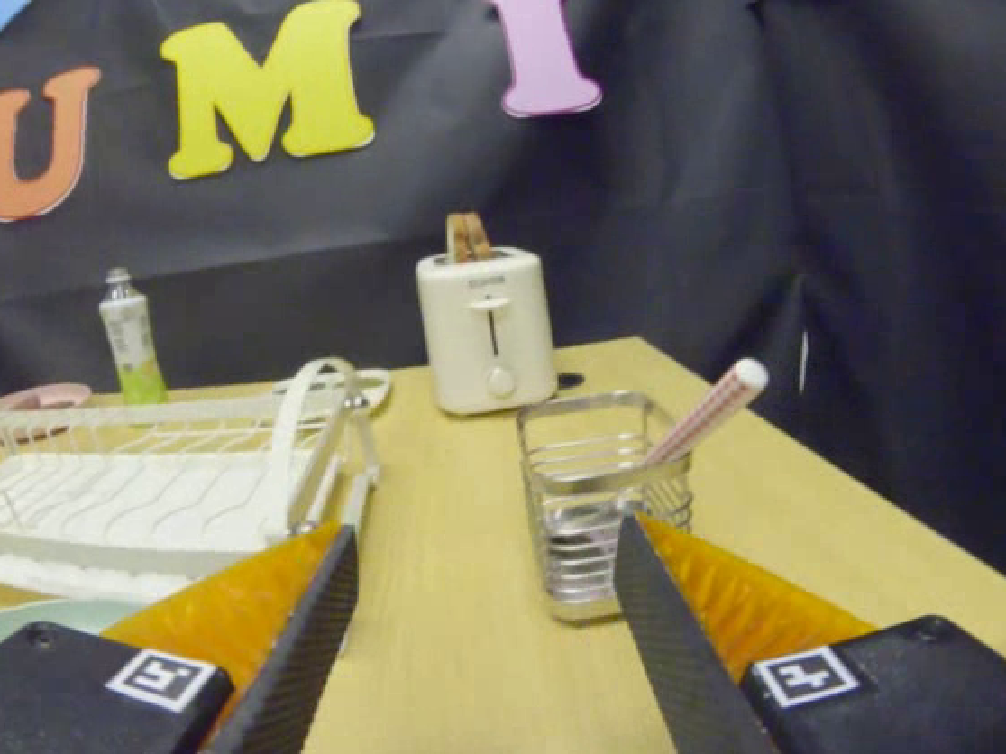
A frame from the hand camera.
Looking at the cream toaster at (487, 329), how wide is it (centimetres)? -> It measures about 12 centimetres.
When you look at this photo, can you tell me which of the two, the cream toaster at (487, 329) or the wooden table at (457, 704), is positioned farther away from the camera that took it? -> That would be the cream toaster.
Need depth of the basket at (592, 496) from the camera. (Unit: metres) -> Somewhere near 0.22 metres.
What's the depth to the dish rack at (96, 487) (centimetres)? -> 38 centimetres.
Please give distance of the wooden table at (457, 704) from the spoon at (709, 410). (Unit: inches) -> They're about 7 inches apart.
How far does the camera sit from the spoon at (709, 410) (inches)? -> The spoon at (709, 410) sits about 7 inches away.
